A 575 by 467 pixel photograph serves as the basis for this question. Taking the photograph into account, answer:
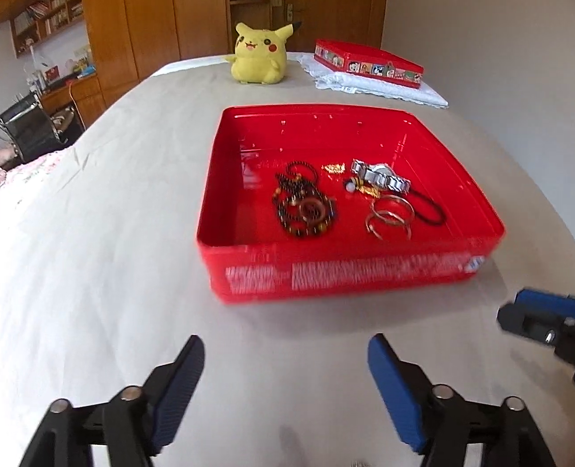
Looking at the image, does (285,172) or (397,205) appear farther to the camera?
(285,172)

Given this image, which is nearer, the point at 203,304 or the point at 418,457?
the point at 418,457

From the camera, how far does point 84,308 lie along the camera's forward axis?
194 millimetres

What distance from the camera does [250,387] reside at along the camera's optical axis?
16.3 cm

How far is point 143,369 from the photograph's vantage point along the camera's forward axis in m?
0.164

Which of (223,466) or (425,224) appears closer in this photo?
(223,466)

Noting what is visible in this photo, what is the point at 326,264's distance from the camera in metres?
0.178

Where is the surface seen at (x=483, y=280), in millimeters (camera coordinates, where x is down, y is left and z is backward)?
(42, -201, -224)

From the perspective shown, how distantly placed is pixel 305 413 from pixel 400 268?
4.89 inches

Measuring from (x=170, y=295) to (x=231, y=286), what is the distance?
6.3 cm

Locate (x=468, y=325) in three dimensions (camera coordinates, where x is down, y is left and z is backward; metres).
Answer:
(0.076, -0.160, -0.192)

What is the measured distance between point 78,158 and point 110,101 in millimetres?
1976

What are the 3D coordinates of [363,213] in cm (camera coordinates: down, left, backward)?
(-2.2, -7.9, -27.8)

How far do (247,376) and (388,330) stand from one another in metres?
0.112

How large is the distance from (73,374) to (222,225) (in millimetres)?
190

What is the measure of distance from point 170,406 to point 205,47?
215.1 centimetres

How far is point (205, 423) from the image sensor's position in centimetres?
14.2

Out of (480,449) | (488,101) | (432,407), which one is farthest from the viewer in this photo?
(488,101)

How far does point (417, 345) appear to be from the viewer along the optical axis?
18.3 centimetres

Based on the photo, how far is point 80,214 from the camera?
278 mm

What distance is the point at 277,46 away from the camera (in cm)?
49.9

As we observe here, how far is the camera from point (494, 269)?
9.21 inches

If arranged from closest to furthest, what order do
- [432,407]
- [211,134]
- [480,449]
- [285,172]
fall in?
[432,407] < [480,449] < [285,172] < [211,134]
